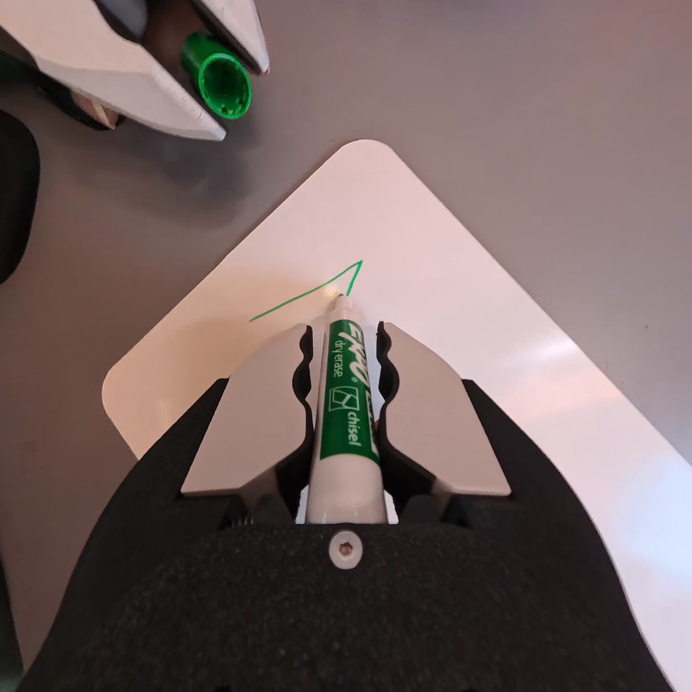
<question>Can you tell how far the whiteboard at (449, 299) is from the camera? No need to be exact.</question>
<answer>It's 15 centimetres away.</answer>
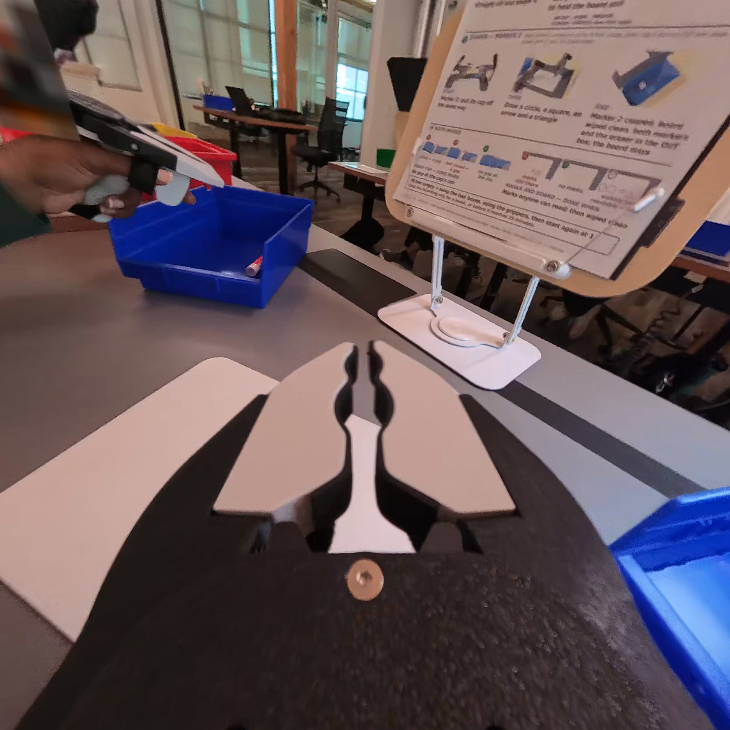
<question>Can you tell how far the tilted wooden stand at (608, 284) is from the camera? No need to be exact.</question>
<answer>It's 29 centimetres away.</answer>
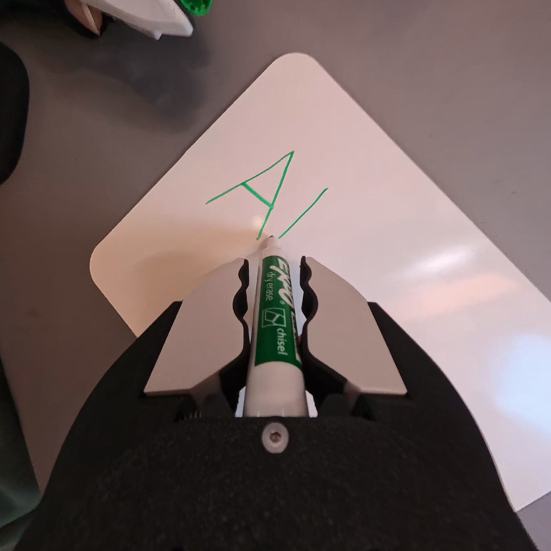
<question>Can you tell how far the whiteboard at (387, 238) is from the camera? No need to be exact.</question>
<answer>It's 15 centimetres away.</answer>
